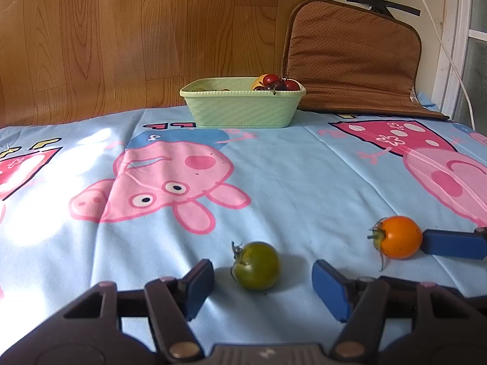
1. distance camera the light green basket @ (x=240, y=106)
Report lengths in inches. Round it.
14 inches
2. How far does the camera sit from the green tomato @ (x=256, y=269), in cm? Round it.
15 centimeters
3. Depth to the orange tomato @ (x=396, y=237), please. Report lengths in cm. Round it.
17 centimeters
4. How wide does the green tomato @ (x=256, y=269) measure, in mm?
25 millimeters
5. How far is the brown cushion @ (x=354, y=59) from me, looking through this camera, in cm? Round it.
55 centimeters
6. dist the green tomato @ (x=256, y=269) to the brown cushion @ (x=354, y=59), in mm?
578 millimeters
